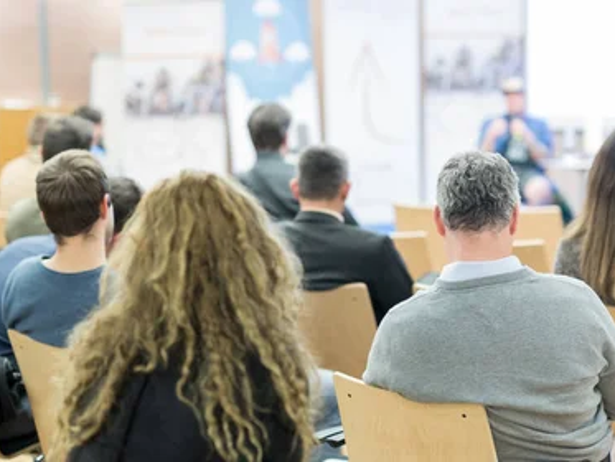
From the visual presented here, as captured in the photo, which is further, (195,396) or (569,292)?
(569,292)

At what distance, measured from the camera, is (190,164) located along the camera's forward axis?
863 cm

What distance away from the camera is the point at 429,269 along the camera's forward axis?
474 cm

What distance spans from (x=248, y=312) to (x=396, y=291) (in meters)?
1.96

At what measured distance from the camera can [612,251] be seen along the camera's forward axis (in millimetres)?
3305

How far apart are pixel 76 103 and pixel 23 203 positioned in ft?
21.4

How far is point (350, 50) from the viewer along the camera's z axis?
348 inches

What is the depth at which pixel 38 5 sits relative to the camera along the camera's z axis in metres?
10.6

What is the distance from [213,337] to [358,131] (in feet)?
23.3

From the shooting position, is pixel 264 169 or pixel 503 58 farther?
pixel 503 58

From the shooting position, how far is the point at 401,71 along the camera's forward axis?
8.78 m

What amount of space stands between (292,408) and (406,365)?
468 millimetres

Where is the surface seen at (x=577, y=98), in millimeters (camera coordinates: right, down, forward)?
(2332, -1146, 9995)

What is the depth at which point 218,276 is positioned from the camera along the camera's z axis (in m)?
1.90

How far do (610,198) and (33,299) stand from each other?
5.37 ft

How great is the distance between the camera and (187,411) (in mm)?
1834

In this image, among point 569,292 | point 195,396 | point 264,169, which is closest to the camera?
point 195,396

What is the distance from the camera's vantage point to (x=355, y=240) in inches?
151

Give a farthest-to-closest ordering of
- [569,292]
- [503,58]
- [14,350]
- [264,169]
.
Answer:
[503,58]
[264,169]
[14,350]
[569,292]

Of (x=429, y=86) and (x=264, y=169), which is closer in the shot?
(x=264, y=169)

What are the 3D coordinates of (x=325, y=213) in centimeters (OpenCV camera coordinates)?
(6, -6, 392)

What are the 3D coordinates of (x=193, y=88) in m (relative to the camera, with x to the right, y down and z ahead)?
(-0.84, -1.05, 8.64)

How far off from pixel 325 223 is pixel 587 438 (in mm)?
1695
